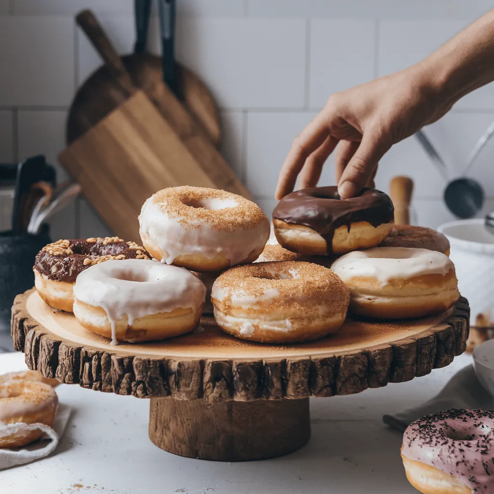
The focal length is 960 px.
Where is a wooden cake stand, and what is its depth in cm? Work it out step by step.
Position in the image: (237, 376)
Edges: (29, 365), (465, 348)
Span in pixels = √((465 − 29)² + (365 − 348)²) = 436 px
True span ≈ 28.5 cm
Depth = focal length × true span / span in pixels = 960 × 28.5 / 436 = 62.8 cm
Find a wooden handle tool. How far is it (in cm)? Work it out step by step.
Position in the image: (402, 198)
Edges: (400, 176), (402, 224)
Span in pixels = √((402 − 400)² + (224 − 176)²) = 48 px
True span ≈ 5.5 cm
Depth = focal length × true span / span in pixels = 960 × 5.5 / 48 = 110.0 cm
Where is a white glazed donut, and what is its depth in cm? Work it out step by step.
Position in the image: (138, 300)
Edges: (75, 298), (203, 302)
Span in pixels = √((203 − 75)² + (302 − 298)²) = 128 px
True span ≈ 8.4 cm
Depth = focal length × true span / span in pixels = 960 × 8.4 / 128 = 63.0 cm
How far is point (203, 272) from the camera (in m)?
0.693
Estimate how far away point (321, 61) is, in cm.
123.3
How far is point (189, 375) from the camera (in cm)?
59.8
